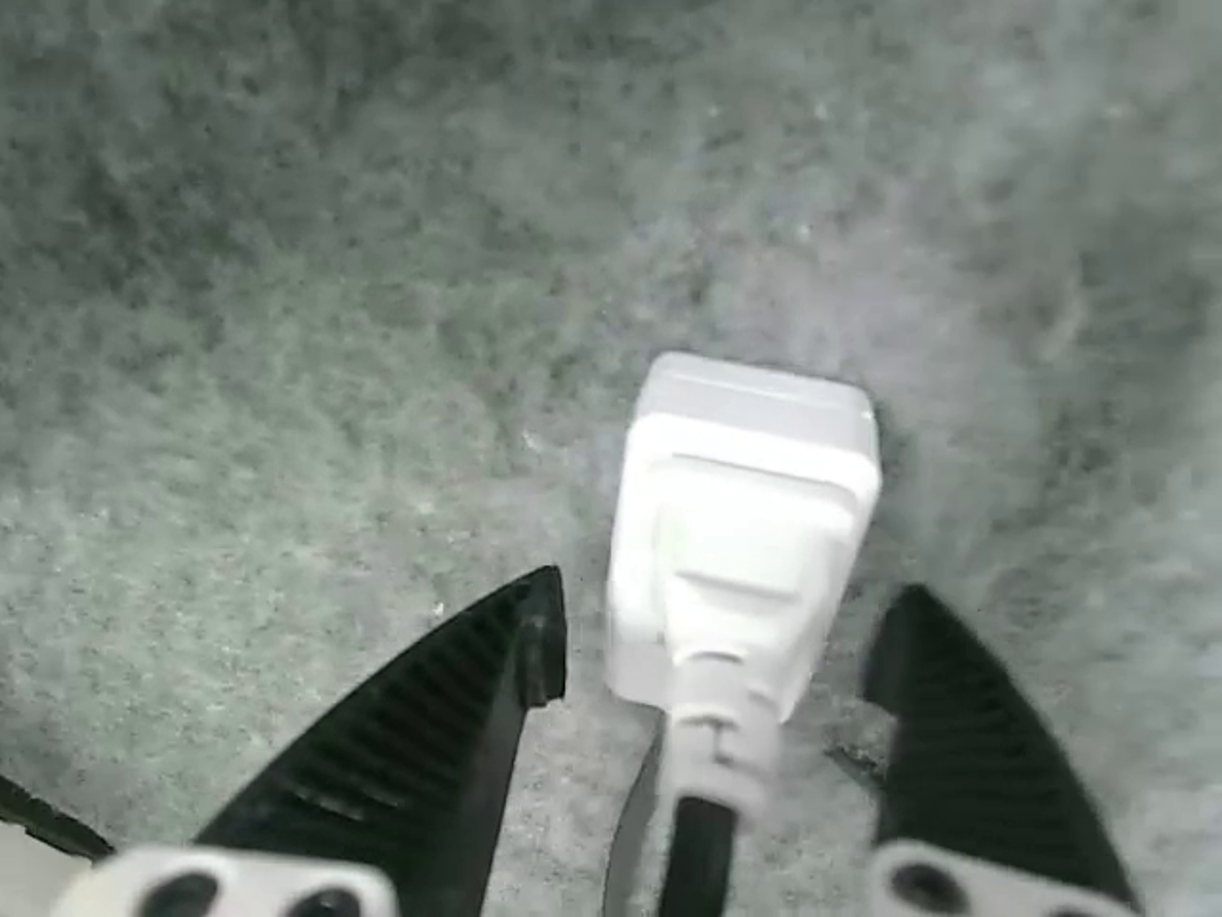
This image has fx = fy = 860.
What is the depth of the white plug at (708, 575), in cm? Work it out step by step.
Actual size ≈ 2.9 cm
Edges: (614, 549), (835, 610)
Size in pixels = √((835 − 614)² + (610 − 549)²) = 229 px
Distance = focal length × actual size ÷ size in pixels = 860 × 2.9 ÷ 229 = 10.9 cm
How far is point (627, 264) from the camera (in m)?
0.109
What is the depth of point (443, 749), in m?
0.093
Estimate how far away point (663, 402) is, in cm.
10.3
